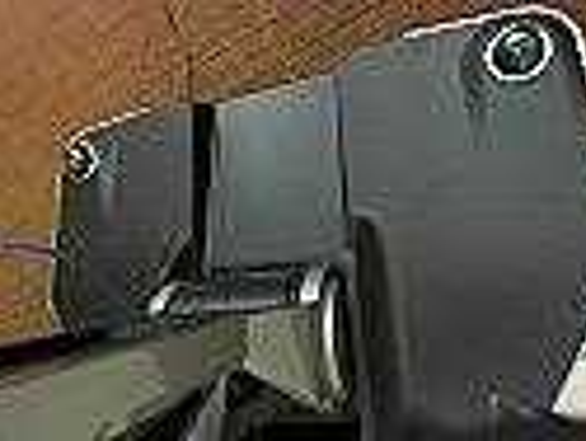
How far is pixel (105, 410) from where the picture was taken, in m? about 0.17 m
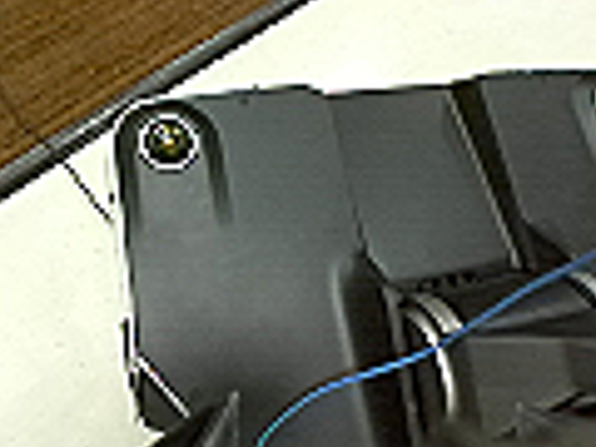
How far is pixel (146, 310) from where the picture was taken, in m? about 0.40 m
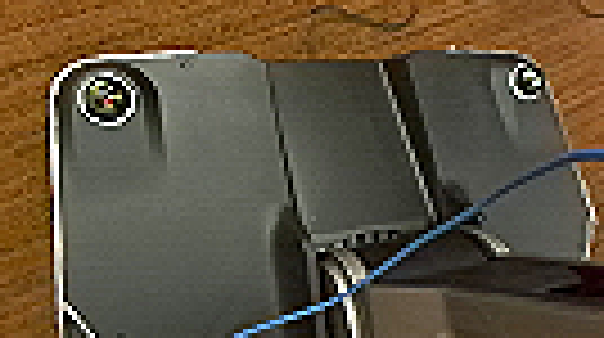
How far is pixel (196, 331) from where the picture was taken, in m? about 0.38 m
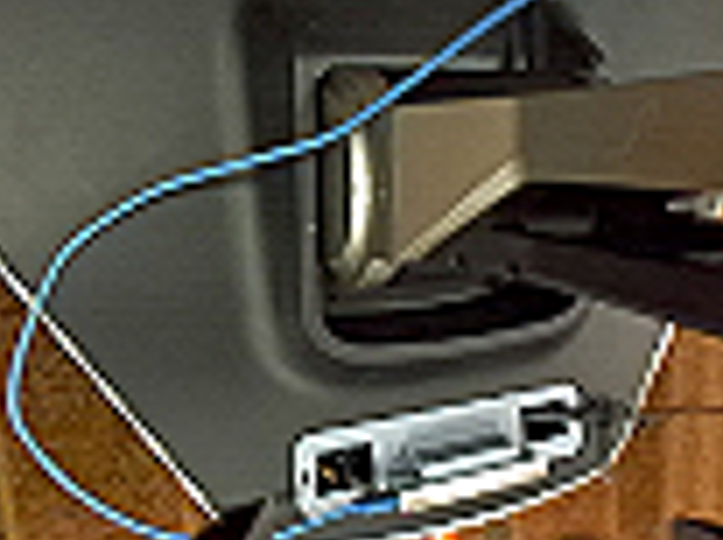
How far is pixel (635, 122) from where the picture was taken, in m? about 0.18 m
